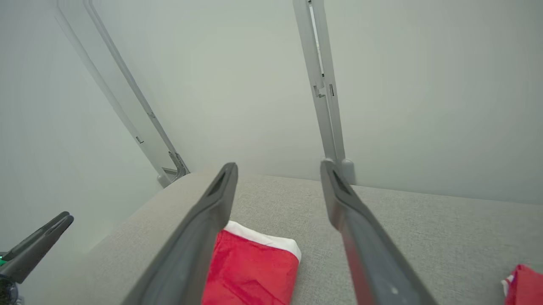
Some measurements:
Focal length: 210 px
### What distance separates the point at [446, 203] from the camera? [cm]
about 34.0 centimetres

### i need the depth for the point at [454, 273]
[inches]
about 9.5 inches

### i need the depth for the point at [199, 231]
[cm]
about 7.3 centimetres

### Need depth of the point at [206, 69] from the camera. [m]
about 0.827 metres

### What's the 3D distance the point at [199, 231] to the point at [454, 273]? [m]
about 0.317 metres

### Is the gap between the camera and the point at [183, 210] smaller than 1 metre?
yes

